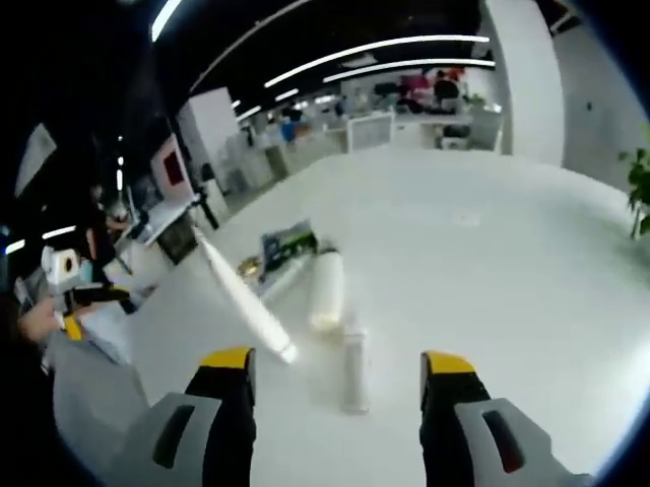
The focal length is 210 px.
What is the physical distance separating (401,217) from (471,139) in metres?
1.868

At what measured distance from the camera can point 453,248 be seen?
0.320 m

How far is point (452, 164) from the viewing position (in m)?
0.618

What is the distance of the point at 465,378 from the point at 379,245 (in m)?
0.317

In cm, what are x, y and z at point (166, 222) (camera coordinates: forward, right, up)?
(52.6, -55.7, 10.3)

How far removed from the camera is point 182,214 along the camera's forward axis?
575mm

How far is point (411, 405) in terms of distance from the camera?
0.538ft

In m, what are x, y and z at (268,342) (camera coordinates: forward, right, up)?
(0.204, -0.073, -0.092)

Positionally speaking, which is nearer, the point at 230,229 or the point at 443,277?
the point at 443,277

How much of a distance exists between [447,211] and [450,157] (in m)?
0.434

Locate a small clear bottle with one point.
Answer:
(354, 367)

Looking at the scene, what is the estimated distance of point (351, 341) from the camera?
0.702 ft

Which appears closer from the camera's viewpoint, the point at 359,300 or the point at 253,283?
the point at 359,300

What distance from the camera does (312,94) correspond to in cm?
386.9

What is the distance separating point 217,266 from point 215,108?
196.25 inches

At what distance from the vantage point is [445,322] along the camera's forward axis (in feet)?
0.747

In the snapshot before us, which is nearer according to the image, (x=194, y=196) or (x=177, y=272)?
(x=177, y=272)

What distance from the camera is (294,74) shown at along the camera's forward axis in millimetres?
3553
